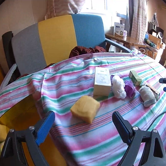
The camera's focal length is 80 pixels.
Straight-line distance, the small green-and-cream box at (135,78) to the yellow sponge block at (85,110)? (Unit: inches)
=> 9.7
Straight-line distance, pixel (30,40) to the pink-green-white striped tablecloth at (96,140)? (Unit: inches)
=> 37.6
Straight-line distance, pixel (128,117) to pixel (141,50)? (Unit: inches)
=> 47.4
